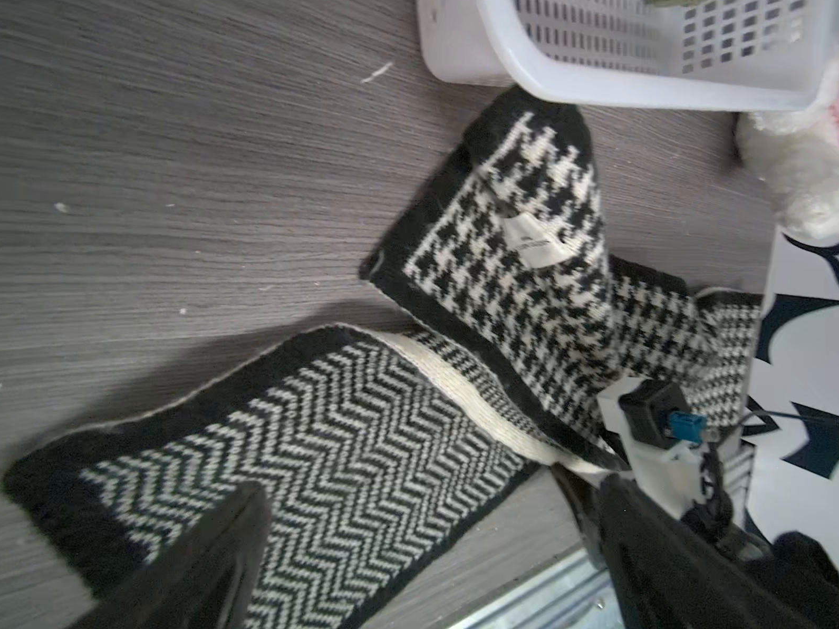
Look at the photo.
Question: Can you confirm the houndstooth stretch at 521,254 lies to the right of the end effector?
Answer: yes

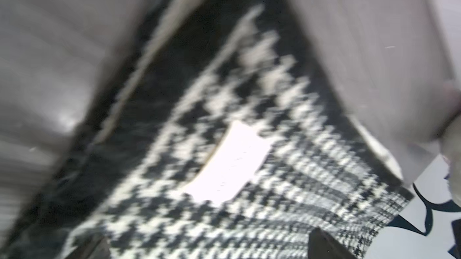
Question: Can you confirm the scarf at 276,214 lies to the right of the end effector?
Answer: yes

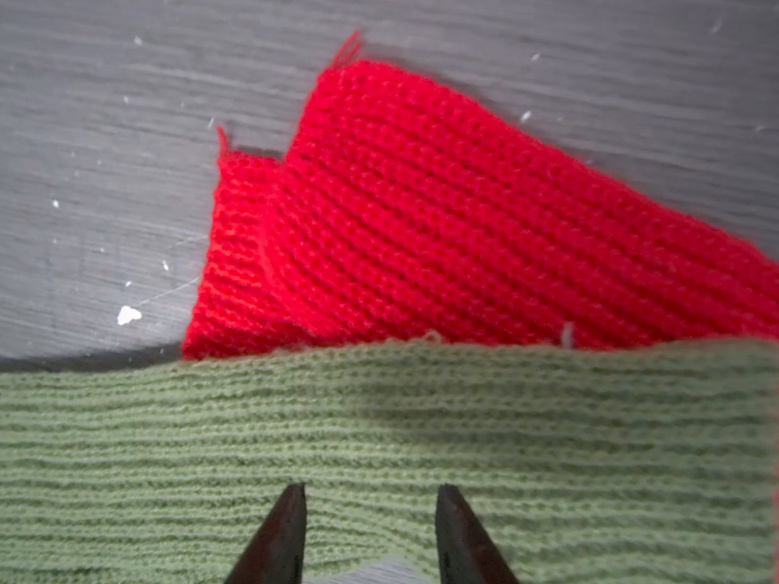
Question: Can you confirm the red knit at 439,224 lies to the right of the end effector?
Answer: yes

